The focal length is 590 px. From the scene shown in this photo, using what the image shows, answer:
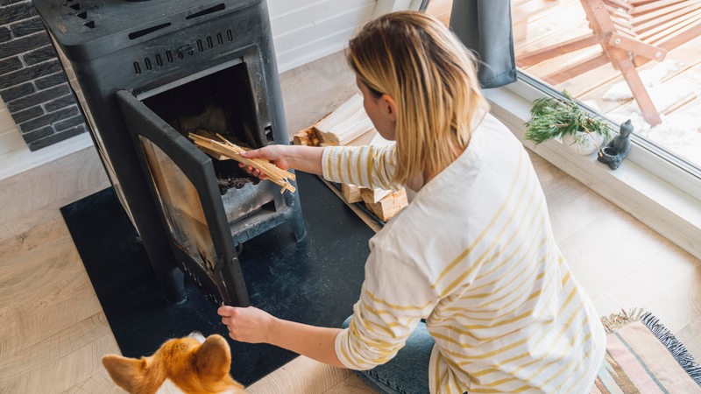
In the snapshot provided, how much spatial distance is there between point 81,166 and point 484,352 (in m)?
1.76

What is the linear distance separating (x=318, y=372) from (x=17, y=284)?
3.29 ft

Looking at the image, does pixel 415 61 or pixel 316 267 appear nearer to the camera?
pixel 415 61

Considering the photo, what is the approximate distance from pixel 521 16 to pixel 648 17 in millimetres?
554

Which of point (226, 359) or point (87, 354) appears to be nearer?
point (226, 359)

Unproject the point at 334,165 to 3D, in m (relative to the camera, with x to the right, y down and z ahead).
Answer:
(-0.04, -0.07, 1.42)

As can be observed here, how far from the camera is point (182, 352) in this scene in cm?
109

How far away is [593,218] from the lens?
6.55 feet

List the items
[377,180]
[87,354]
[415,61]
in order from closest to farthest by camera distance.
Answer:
[415,61], [377,180], [87,354]

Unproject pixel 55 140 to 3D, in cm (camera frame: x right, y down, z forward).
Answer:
(-113, -22, 227)

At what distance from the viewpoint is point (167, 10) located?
1.30m

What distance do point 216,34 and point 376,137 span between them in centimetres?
81

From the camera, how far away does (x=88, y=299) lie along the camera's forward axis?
1813 mm

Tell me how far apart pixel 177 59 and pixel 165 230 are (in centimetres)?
50

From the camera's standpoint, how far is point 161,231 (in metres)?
1.62

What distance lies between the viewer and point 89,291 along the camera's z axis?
6.03 ft

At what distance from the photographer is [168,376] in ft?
3.42

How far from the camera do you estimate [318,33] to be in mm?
2604

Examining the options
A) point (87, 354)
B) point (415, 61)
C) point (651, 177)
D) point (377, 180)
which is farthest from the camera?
point (651, 177)

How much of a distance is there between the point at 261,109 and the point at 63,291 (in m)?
0.89

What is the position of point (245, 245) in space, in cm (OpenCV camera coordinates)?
(-34, 16, 195)

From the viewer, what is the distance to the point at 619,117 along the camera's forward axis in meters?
2.14

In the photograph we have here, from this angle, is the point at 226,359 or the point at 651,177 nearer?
the point at 226,359
